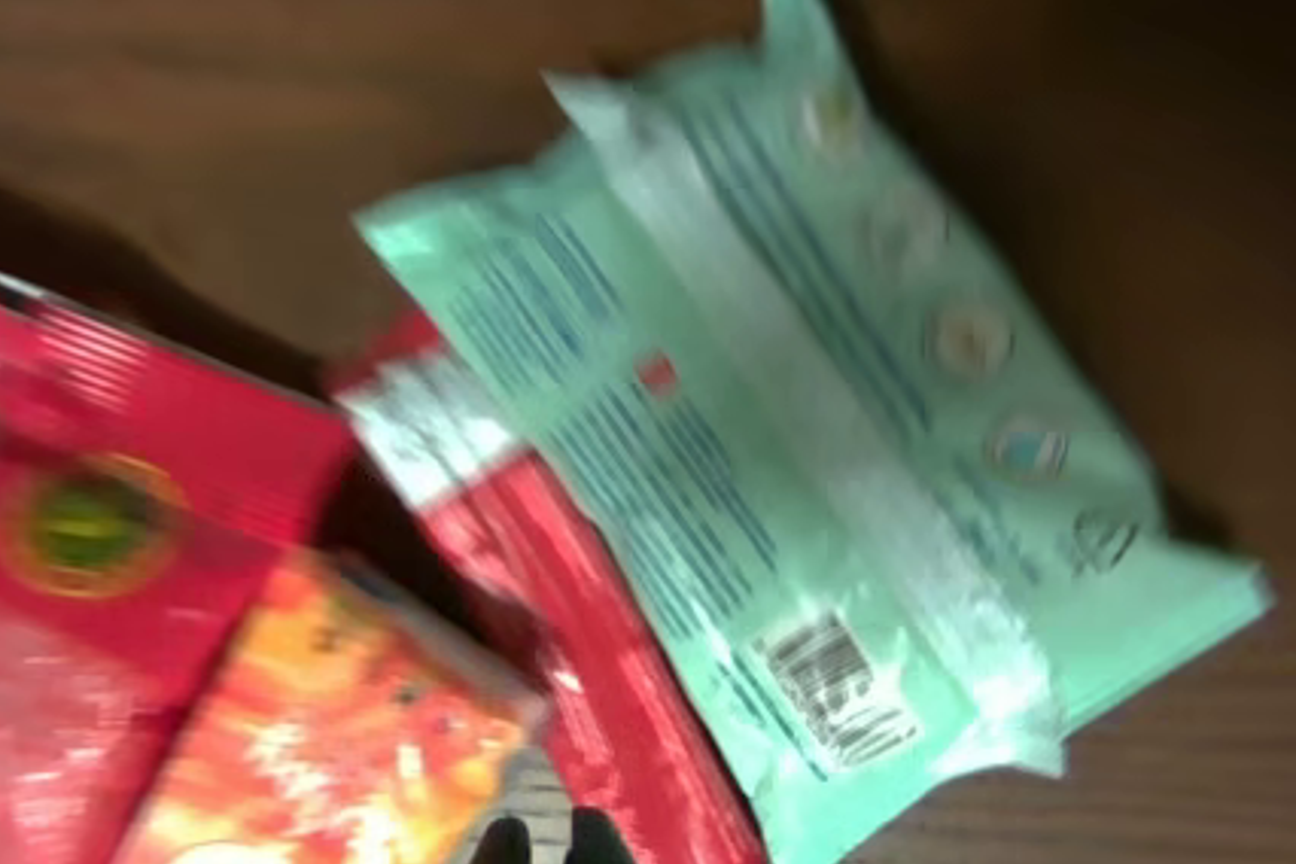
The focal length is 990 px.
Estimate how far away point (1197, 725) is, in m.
0.161
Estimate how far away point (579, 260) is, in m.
0.150
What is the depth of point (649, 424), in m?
0.153
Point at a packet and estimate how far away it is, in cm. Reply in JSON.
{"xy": [722, 299], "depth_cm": 14.8}
